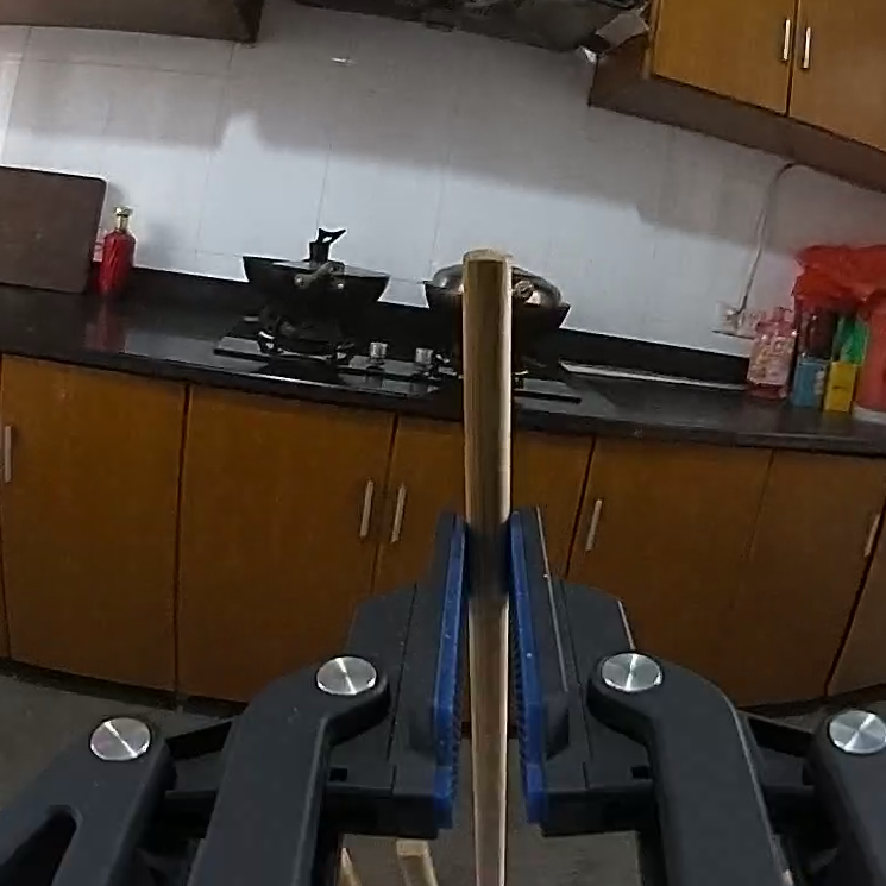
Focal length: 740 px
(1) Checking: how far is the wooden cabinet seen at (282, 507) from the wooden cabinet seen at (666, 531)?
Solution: 0.776 m
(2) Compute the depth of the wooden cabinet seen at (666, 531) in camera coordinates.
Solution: 1.469 m
